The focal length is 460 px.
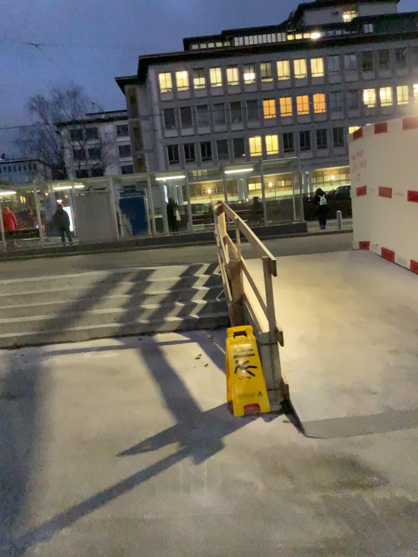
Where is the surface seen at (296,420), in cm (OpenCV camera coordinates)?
(60, 101, 316)

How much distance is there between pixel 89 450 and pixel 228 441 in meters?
0.93

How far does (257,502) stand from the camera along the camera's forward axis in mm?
2355

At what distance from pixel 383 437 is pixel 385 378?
81 cm

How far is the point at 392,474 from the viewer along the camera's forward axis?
8.17ft

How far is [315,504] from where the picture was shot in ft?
7.52

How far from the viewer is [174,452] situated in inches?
116

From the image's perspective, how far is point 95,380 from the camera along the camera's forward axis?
4.59 m

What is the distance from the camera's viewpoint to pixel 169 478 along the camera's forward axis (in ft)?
8.66

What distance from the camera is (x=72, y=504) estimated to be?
8.11 ft

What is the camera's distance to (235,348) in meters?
3.56

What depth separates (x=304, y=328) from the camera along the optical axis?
4820 mm

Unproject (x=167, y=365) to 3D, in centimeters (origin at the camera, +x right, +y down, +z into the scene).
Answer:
(-43, 100, 493)

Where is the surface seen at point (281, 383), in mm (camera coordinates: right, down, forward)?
(540, 821, 3420)

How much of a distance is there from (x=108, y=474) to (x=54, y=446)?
2.06 ft

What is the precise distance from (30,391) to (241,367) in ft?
7.20
